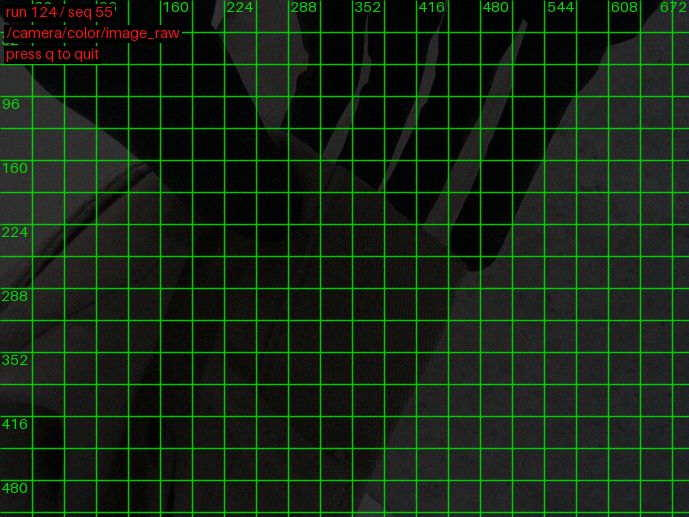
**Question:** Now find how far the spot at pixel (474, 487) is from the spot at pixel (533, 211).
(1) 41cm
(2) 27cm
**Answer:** (1)

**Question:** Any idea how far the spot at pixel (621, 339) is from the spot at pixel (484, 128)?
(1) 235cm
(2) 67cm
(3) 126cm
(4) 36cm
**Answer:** (4)

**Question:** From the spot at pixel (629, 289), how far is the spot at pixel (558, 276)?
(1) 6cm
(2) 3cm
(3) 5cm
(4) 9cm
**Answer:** (4)

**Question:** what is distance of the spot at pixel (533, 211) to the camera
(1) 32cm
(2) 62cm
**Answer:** (2)

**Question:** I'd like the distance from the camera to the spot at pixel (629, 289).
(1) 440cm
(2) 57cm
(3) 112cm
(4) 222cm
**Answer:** (2)

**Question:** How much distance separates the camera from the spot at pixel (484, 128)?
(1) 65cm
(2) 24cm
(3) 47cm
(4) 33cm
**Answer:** (1)

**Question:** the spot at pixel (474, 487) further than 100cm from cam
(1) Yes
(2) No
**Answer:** (2)

